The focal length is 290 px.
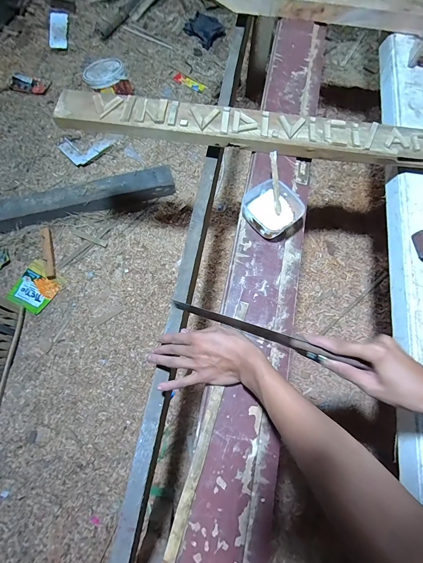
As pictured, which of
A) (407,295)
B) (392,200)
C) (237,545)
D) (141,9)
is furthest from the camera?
(141,9)

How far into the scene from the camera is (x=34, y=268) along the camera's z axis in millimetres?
1111

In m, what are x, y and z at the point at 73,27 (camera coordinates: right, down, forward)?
(-0.773, -1.428, 1.609)

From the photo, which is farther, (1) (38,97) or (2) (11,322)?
(1) (38,97)

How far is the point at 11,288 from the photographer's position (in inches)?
43.74

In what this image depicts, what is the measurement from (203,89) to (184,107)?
3.486ft

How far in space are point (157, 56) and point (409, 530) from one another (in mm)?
1980

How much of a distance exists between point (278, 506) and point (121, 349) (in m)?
0.683

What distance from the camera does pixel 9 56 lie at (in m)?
1.510

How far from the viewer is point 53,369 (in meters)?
1.016

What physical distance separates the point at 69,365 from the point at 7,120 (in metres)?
1.242

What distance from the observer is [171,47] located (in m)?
1.565

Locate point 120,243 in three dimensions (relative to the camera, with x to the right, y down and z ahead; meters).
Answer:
(-0.365, -0.152, 1.149)

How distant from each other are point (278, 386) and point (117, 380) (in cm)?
79.7

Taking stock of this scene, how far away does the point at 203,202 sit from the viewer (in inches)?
23.63

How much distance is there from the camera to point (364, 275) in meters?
0.939

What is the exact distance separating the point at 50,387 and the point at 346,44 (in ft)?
7.140

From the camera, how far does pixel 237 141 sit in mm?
578

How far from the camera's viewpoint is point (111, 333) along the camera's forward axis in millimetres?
1054

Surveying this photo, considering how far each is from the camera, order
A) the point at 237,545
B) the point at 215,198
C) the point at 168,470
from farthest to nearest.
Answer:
the point at 215,198, the point at 168,470, the point at 237,545

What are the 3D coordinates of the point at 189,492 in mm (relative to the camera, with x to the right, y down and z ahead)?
(-30, 290, 394)

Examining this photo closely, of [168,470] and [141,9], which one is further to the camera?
[141,9]

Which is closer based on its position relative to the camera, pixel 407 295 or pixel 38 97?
pixel 407 295
